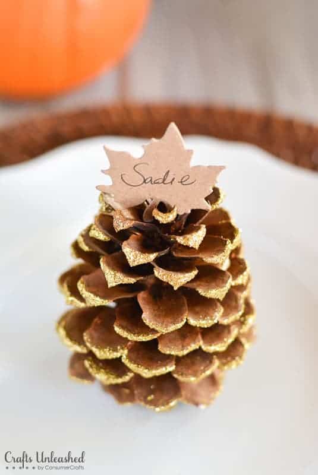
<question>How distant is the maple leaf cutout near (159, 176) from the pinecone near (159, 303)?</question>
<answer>42mm</answer>
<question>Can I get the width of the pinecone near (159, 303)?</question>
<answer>65mm</answer>
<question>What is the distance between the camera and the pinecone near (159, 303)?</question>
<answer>290mm</answer>
